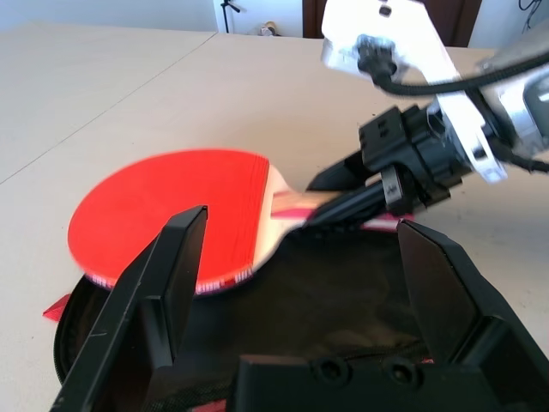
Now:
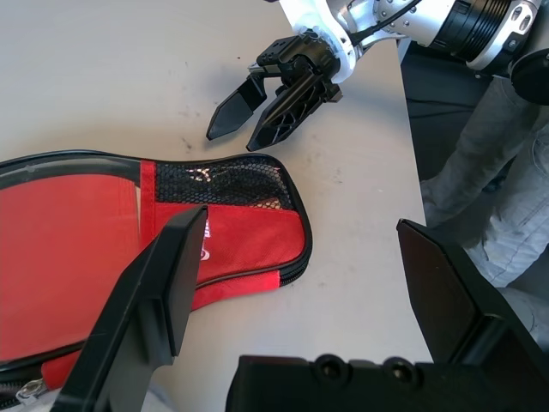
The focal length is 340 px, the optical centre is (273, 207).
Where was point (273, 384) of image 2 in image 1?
on the gripper
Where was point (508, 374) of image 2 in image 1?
on the gripper
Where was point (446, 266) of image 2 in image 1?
on the gripper
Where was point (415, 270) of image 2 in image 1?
on the gripper
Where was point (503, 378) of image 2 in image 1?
on the gripper
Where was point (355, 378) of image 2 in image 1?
on the gripper
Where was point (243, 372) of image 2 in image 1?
on the gripper
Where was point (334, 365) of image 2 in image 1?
on the gripper
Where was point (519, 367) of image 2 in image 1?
on the gripper
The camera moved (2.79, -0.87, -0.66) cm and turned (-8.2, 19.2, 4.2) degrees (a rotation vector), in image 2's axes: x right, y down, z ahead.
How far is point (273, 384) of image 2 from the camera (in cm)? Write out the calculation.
In image 1: it moves with the camera, so can't triangulate
Depth by eye ≈ 5.8 cm
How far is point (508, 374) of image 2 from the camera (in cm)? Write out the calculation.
In image 1: it moves with the camera, so can't triangulate
Depth by eye ≈ 7.4 cm
